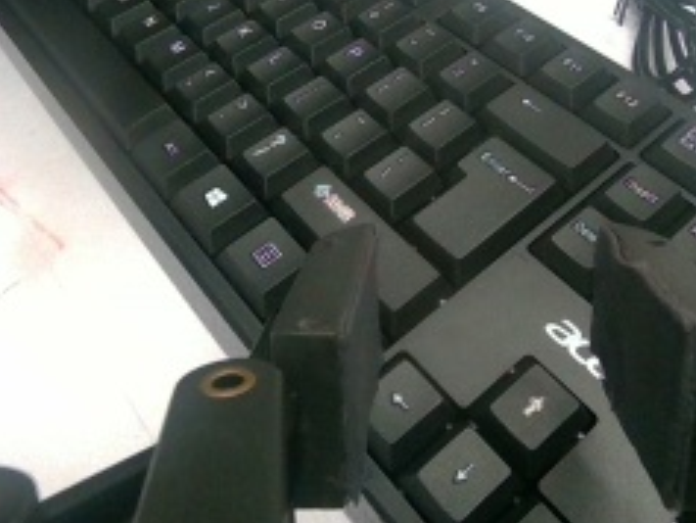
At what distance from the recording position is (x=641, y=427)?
3.18 inches

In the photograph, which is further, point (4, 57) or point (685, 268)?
point (4, 57)

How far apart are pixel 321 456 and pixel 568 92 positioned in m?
0.129

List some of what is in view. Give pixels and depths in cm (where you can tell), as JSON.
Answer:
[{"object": "coiled cable", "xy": [668, 13]}, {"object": "arrow keys", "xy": [465, 442], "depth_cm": 12.2}]

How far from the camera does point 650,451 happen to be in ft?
0.256

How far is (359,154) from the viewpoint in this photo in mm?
166

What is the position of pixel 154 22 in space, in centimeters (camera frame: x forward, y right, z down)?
(21.2, -6.2, -7.7)

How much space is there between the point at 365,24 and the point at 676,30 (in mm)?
101

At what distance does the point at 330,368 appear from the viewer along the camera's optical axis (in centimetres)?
7.3

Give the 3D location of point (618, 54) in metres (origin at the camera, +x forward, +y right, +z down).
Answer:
(0.204, 0.091, -0.070)

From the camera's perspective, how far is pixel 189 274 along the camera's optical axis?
0.176 m

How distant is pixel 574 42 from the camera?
0.590 feet

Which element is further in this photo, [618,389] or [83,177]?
[83,177]

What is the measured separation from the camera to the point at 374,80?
18.3 centimetres

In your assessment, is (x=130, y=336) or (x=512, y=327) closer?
(x=512, y=327)

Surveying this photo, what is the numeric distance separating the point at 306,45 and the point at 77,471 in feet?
0.418

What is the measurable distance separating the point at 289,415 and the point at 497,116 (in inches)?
4.63

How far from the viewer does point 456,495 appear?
0.117m
